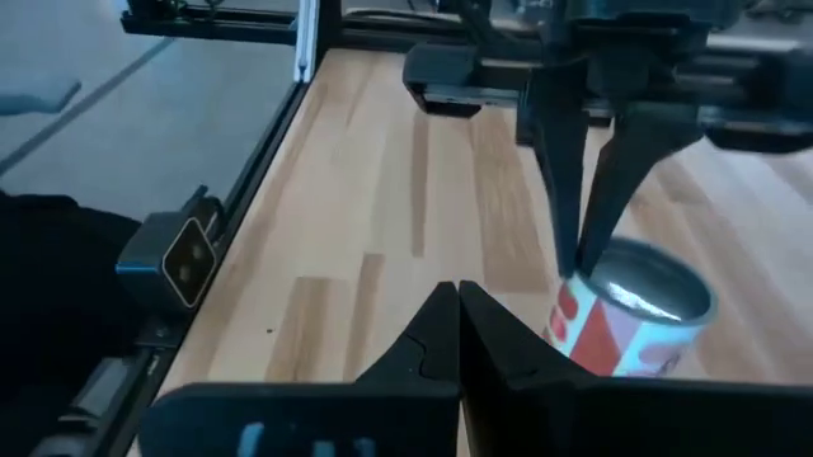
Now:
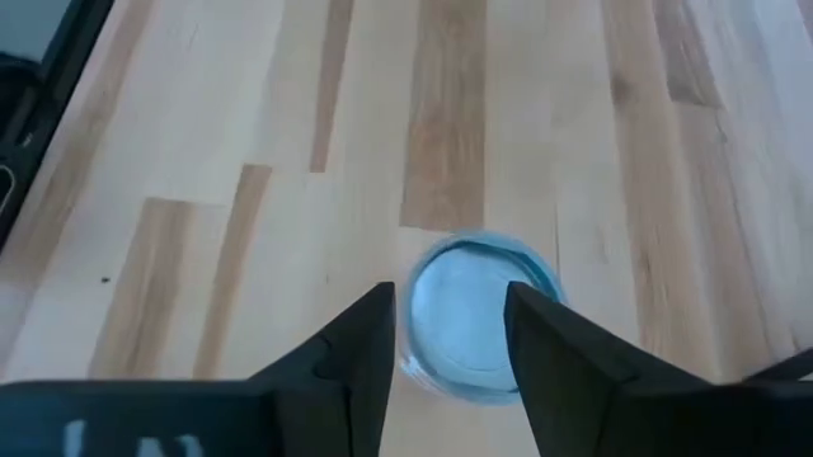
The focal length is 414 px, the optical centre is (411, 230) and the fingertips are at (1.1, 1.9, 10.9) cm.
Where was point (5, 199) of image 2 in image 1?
[208, 275]
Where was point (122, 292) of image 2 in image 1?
[282, 339]
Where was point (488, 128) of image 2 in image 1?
[539, 226]
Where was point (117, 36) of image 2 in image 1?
[274, 179]
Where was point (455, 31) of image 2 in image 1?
[501, 169]
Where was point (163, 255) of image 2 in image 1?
[311, 313]
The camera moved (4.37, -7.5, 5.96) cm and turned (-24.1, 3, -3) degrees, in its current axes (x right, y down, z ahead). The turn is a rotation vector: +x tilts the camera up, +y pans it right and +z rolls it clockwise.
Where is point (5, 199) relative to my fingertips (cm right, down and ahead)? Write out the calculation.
In image 1: (208, 275)
Lens distortion: small
With the camera's turn undone = (208, 275) rotated by (24.1, -3, 3) degrees = (171, 82)
Disparity in x = 171 − 5 = 166 px
Pixels from centre = 171 − 411 = -240 px
Depth = (focal length × move right − pixels from centre × move ahead) ÷ disparity = (414 × 4.37 − (-240) × 5.96) ÷ 166 = (1809.18 − (-1430.4)) ÷ 166 = 3239.58 ÷ 166 = 19.5 cm
Right of the camera ≈ -19.3 cm
Down from the camera ≈ -1.5 cm
From the fingertips = (right, down, depth) − fingertips = (-19.3, -1.5, 19.5) − (1.1, 1.9, 10.9) = (-20.4, -3.4, 8.6) cm
Would closing now pinch that exact spot? no
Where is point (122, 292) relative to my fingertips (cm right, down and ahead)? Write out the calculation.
In image 1: (282, 339)
Lens distortion: small
With the camera's turn undone = (282, 339) rotated by (24.1, -3, 3) degrees = (259, 155)
Disparity in x = 259 − 122 = 137 px
Pixels from centre = 259 − 411 = -152 px
Depth = (focal length × move right − pixels from centre × move ahead) ÷ disparity = (414 × 4.37 − (-152) × 5.96) ÷ 137 = (1809.18 − (-905.92)) ÷ 137 = 2715.1 ÷ 137 = 19.8 cm
Right of the camera = (x − centre x) × depth ÷ focal length = (122 − 411) × 19.8 ÷ 414 = -13.8 cm
Down from the camera = (y − centre y) × depth ÷ focal length = (292 − 230) × 19.8 ÷ 414 = 3.0 cm
From the fingertips = (right, down, depth) − fingertips = (-13.8, 3.0, 19.8) − (1.1, 1.9, 10.9) = (-14.9, 1.1, 8.9) cm
Would closing now pinch that exact spot? no
